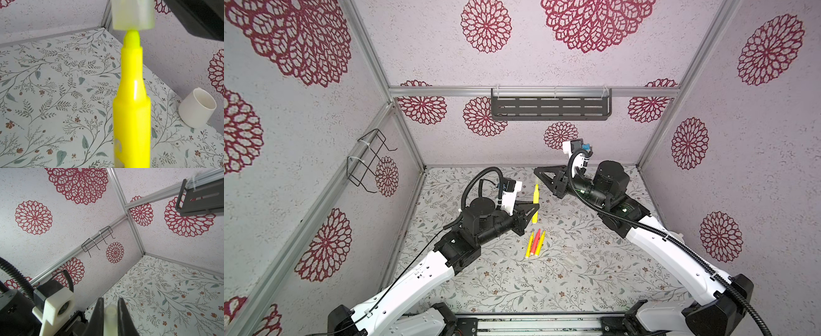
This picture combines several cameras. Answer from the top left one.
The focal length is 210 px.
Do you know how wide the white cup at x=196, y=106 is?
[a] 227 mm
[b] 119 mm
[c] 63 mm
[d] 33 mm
b
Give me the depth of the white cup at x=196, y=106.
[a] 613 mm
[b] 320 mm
a
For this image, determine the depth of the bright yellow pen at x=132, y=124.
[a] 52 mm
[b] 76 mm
b
